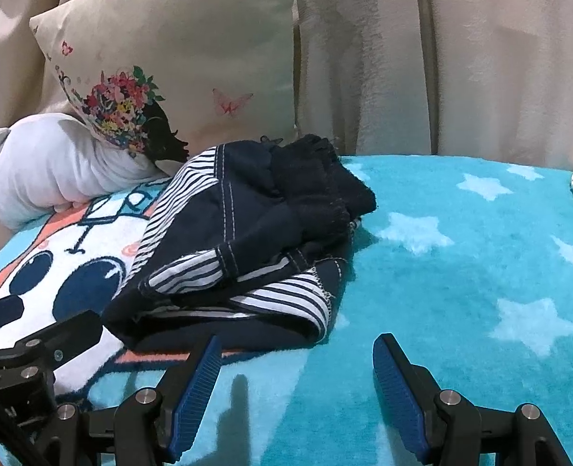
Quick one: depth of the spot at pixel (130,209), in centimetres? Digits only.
33.6
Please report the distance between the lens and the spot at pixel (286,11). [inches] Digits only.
8.7
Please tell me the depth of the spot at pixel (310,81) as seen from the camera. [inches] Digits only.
11.7
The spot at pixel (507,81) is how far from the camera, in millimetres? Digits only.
245
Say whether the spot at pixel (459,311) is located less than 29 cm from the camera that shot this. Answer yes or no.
yes
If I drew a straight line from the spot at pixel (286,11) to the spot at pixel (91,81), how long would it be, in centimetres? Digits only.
22.9
